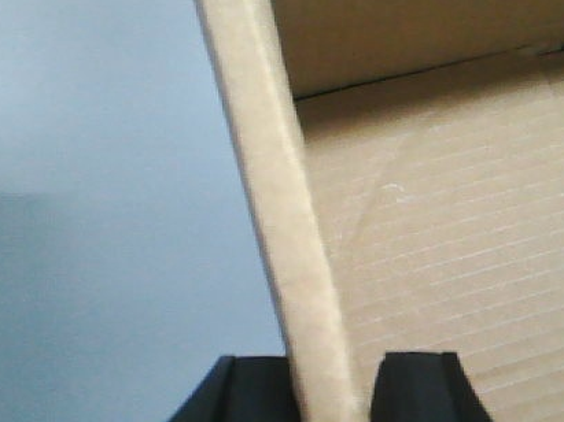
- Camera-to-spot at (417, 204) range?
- 0.309m.
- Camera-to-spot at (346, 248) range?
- 0.299m.
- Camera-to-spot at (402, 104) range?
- 0.331m.
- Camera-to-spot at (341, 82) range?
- 0.326m.
